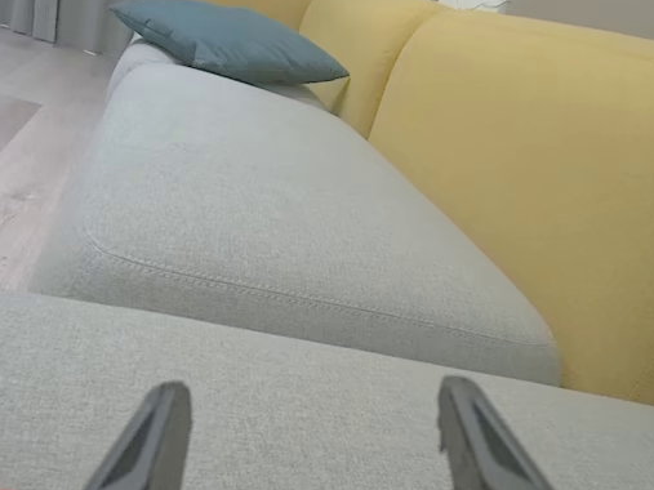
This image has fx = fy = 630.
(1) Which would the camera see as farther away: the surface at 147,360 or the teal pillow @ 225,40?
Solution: the teal pillow @ 225,40
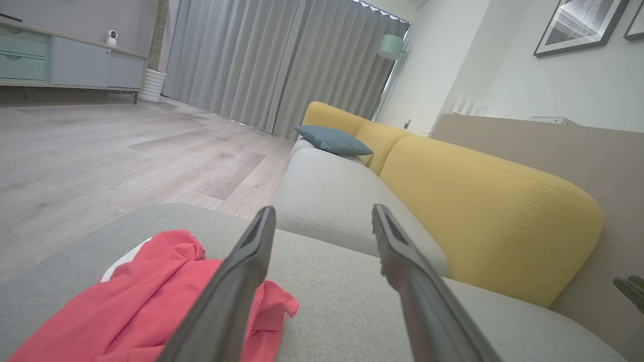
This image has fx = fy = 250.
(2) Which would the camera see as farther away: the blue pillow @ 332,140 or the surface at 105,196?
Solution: the blue pillow @ 332,140
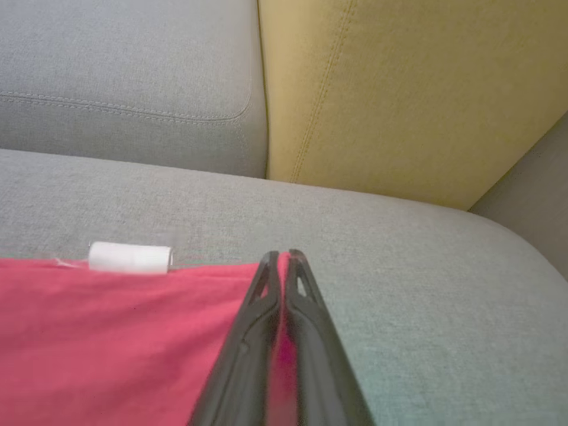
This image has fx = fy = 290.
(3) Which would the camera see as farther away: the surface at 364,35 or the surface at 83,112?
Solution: the surface at 83,112
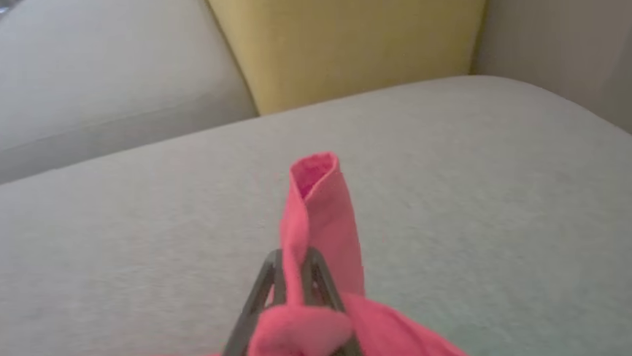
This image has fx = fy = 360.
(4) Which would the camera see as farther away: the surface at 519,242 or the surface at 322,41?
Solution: the surface at 322,41
